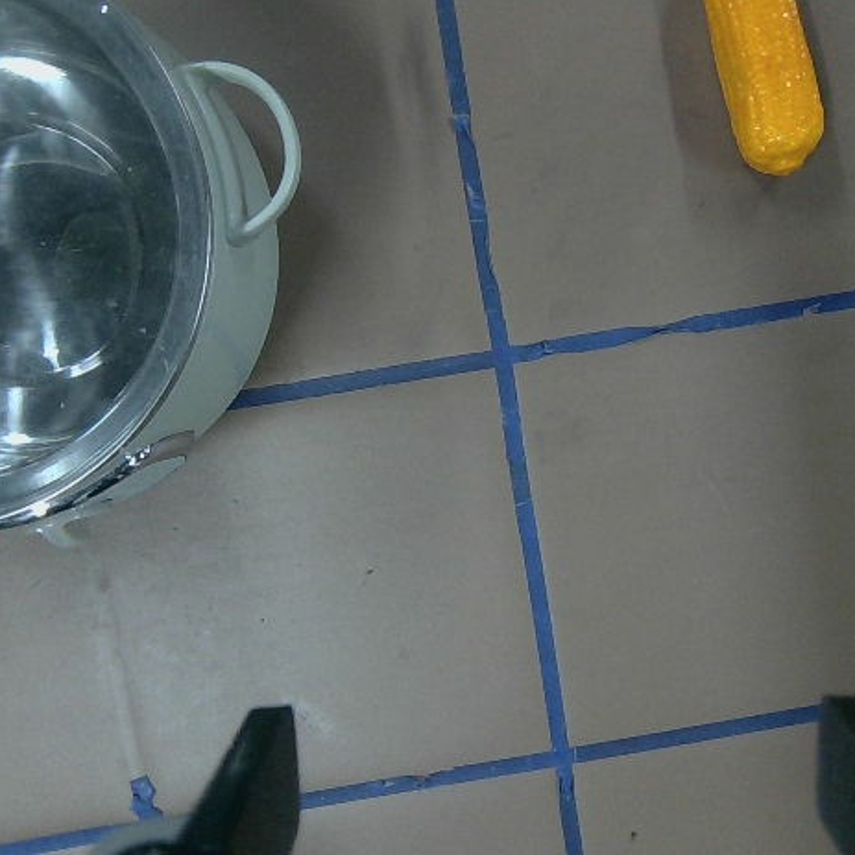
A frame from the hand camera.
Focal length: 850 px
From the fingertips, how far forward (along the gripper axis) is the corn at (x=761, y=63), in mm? 293 millimeters
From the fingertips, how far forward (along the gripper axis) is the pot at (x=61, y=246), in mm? 269 millimeters
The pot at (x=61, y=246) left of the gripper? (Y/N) Y
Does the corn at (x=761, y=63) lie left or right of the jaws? right
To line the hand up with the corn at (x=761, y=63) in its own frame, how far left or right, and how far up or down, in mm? 126 millimeters right; 209 millimeters up
